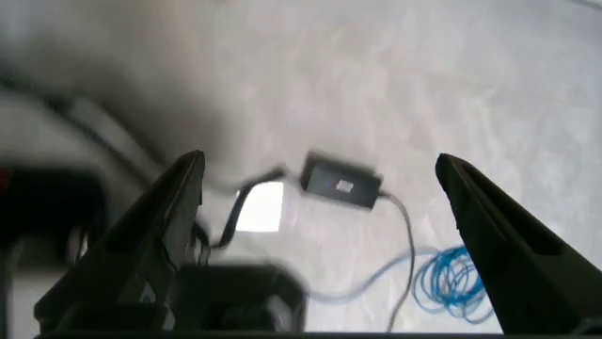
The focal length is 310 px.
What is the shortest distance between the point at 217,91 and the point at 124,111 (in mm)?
200

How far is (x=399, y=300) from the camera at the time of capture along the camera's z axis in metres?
0.94

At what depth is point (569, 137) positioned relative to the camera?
3.095ft

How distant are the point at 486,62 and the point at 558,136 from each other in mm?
354

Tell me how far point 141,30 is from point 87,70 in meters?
0.14

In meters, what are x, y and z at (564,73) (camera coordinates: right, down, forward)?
(0.761, -0.272, 0.888)

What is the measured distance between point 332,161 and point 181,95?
383 mm

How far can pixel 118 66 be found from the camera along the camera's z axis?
64.4 centimetres

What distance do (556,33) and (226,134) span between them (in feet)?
3.06

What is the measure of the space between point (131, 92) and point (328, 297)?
71.8 cm

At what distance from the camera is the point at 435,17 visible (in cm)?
76.5

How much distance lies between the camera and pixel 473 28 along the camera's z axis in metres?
0.79

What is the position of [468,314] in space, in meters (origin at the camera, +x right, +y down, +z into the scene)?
(0.552, 0.478, 1.008)

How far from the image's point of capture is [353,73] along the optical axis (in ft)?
2.46

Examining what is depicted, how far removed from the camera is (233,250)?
78.7 cm

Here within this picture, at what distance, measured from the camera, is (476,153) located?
0.88 m

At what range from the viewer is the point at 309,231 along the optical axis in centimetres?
81.5

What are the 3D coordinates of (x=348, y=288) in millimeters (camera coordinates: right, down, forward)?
(139, 342, 884)
